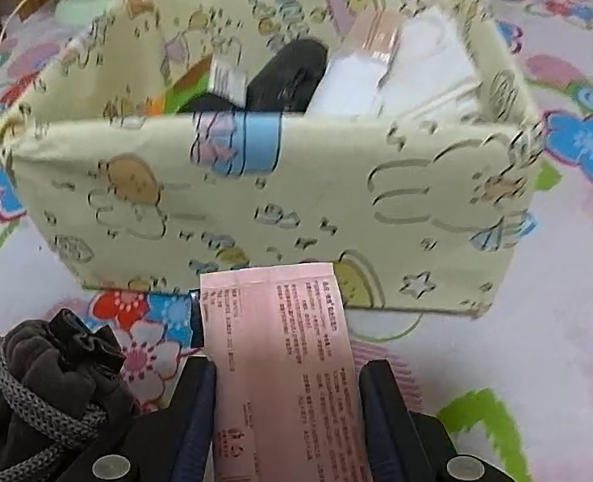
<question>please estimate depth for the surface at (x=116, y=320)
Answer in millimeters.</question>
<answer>217 mm</answer>
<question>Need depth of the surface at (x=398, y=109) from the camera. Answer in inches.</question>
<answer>7.6 in</answer>
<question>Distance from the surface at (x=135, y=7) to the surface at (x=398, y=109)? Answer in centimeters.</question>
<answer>16.1 cm</answer>
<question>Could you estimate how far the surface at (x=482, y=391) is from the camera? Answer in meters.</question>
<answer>0.182 m</answer>
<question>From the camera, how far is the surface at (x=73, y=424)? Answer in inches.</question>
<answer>4.0 in</answer>
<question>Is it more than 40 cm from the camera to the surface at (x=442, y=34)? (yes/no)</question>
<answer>no</answer>
